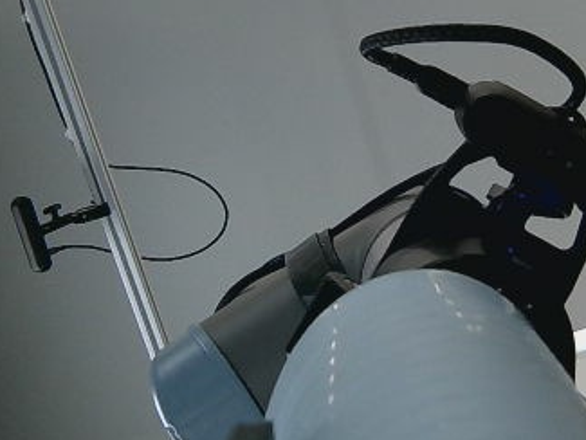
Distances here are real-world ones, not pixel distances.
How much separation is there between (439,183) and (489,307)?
0.199 meters

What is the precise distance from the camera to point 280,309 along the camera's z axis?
1.402 feet

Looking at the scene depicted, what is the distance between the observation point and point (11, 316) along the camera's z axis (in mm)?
2701

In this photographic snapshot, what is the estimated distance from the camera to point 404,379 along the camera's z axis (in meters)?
0.144

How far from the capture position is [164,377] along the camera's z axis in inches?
17.18

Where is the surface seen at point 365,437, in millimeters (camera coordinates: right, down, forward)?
(12, 36, 140)

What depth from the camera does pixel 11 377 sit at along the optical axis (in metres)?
2.752

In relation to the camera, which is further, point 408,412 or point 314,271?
point 314,271

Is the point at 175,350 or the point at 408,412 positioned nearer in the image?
the point at 408,412

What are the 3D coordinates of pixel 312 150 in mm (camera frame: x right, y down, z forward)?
(58, -205, 2475)

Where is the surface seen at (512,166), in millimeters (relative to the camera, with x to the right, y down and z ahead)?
(82, -20, 308)

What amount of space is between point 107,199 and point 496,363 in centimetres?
128.9

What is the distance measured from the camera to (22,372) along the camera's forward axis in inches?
107.93

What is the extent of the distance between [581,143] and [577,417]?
180 millimetres

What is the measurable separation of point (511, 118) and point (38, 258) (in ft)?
3.813

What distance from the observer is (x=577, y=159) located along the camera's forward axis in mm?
300

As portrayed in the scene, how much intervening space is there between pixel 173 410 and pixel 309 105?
2.061m

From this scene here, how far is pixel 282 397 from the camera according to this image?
17.9cm

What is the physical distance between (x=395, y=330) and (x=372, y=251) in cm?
23.5

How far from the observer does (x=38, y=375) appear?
107.72 inches
